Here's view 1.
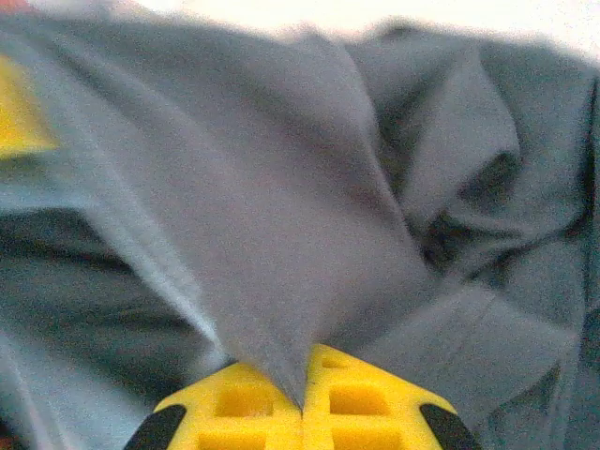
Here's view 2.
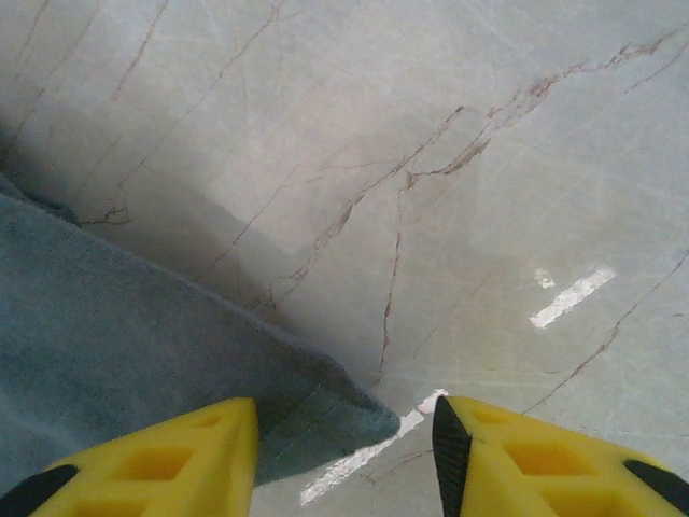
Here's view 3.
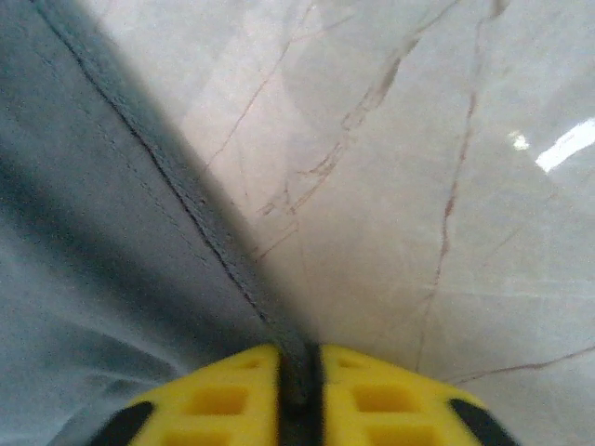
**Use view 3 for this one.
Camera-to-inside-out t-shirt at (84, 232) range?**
8.6 centimeters

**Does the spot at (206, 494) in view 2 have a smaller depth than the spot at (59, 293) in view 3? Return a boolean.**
True

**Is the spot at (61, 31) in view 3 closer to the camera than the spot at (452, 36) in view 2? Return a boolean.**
True

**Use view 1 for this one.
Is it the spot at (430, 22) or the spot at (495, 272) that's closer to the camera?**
The spot at (495, 272)

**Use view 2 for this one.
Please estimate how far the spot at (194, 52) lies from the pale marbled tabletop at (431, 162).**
6.2 centimeters

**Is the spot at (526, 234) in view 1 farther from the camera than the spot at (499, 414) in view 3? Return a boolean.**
True

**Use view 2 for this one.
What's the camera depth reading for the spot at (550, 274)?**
9.8 centimeters

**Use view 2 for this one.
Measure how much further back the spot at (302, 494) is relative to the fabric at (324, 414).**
2.1 centimeters

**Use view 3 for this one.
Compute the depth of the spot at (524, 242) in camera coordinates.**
6.6 centimeters

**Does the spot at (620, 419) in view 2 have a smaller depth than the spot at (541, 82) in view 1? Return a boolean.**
True

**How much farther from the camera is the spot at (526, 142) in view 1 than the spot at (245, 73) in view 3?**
11.3 centimeters

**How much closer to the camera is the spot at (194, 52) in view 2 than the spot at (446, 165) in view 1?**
6.7 centimeters

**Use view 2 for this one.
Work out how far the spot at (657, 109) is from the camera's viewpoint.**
8.7 centimeters

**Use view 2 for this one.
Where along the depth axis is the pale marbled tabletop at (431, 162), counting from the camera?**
9.7 centimeters

